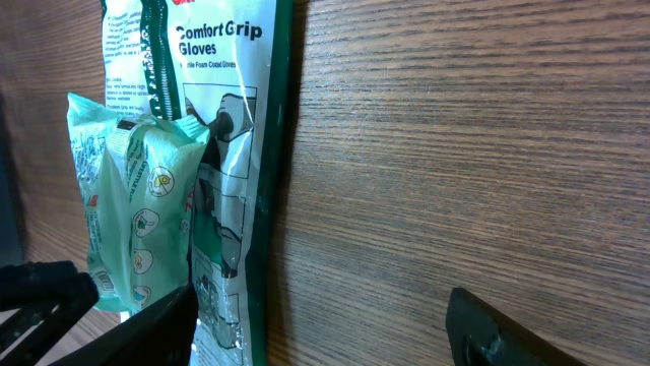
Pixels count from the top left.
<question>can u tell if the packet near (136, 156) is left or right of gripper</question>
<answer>The packet near (136, 156) is positioned to the gripper's left.</answer>
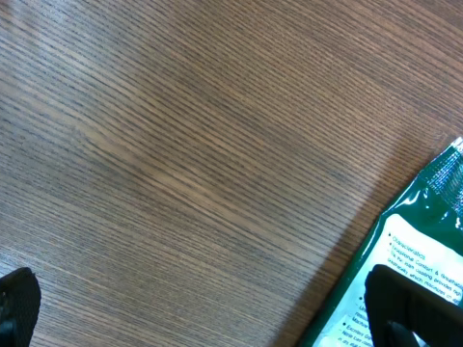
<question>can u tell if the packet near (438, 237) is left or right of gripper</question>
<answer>The packet near (438, 237) is positioned to the gripper's right.</answer>
